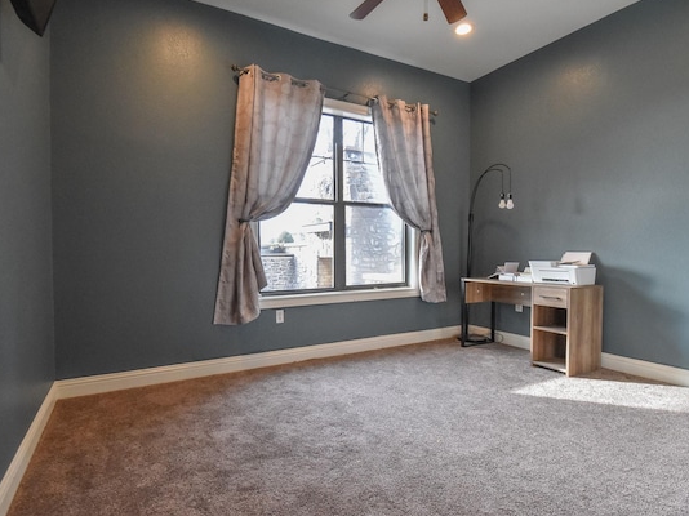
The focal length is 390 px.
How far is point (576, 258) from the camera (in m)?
3.260
